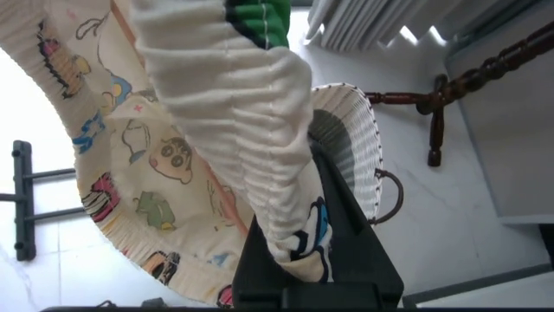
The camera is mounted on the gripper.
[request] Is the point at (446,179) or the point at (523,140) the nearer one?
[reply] the point at (523,140)
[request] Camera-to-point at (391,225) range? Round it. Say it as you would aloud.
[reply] one hundred twenty centimetres
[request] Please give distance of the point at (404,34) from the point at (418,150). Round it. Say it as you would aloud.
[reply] fifty-seven centimetres
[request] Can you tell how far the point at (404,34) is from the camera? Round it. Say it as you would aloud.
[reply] one hundred thirty-five centimetres
